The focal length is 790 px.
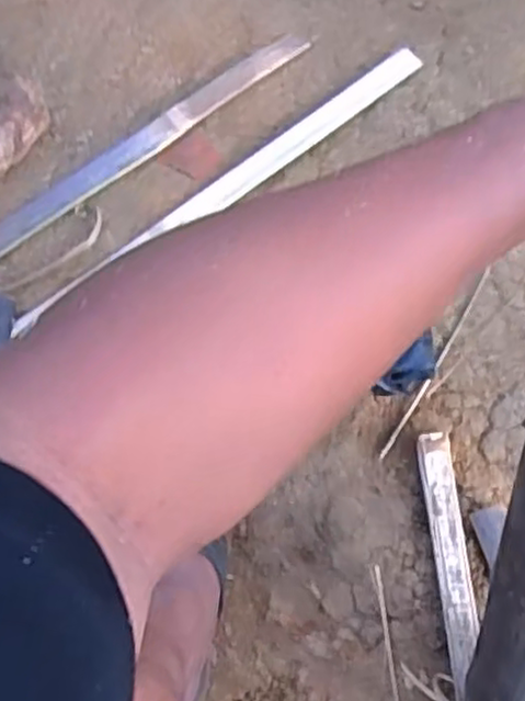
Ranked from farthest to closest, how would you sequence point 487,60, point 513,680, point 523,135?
point 487,60
point 513,680
point 523,135

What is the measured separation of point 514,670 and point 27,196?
2.284ft

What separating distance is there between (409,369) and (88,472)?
49.4 centimetres

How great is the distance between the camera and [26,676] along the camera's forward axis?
0.539ft

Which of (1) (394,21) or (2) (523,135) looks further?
(1) (394,21)

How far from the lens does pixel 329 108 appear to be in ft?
3.024

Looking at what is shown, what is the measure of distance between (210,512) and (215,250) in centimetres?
8.0

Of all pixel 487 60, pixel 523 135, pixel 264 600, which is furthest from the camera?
pixel 487 60

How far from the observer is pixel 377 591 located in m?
0.681

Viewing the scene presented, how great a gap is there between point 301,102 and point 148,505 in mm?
806

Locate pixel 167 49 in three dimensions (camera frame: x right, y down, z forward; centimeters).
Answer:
(-11.2, -35.8, 99.4)

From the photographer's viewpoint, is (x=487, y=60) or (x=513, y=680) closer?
(x=513, y=680)

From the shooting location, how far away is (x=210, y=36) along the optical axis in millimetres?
1000

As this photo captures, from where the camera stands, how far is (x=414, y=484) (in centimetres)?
72.0

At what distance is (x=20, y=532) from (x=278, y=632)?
0.543 m

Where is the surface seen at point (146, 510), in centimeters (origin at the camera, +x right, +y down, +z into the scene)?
(-3.3, 4.6, 22.5)

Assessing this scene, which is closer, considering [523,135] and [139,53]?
[523,135]

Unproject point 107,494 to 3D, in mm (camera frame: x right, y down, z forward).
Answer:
(-42, 39, 213)

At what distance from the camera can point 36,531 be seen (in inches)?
7.30

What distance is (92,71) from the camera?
98.3 centimetres

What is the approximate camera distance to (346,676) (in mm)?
657

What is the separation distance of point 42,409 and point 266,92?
81.0 cm

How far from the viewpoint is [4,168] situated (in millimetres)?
900
